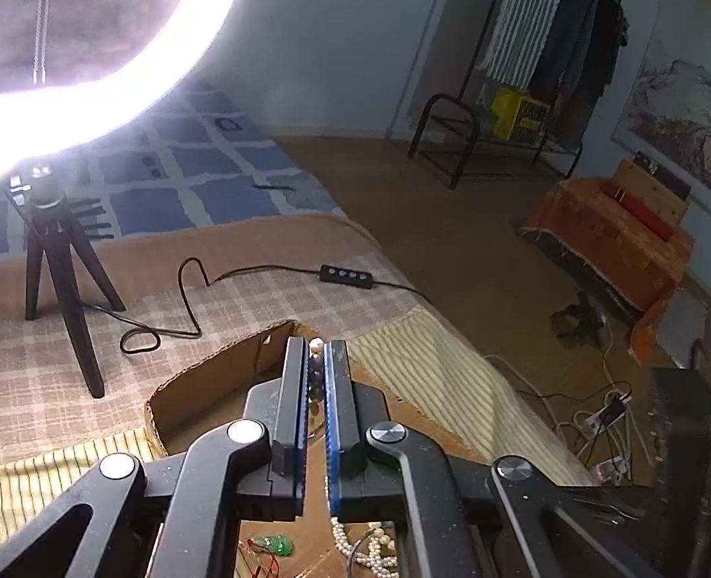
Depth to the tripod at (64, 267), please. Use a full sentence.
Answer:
From where the picture was taken, the tripod at (64, 267) is about 0.263 m away.
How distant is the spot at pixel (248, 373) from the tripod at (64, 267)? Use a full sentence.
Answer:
The 3D distance between the tripod at (64, 267) and the spot at pixel (248, 373) comes to 0.190 m.
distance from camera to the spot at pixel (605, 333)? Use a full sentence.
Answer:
The spot at pixel (605, 333) appears at a camera distance of 1.272 m.
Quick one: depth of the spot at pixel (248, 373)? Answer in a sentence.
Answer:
The distance from the camera to the spot at pixel (248, 373) comes out to 0.366 m.
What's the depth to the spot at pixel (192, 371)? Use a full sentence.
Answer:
The spot at pixel (192, 371) lies at roughly 0.295 m from the camera.
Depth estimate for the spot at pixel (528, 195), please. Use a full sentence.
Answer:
The camera sees the spot at pixel (528, 195) at a depth of 2.167 m.
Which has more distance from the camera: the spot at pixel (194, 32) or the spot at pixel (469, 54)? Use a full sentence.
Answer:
Of the spot at pixel (469, 54) and the spot at pixel (194, 32), the one farther from the camera is the spot at pixel (469, 54).
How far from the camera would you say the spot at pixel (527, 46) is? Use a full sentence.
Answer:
The spot at pixel (527, 46) is at a depth of 1.693 m.
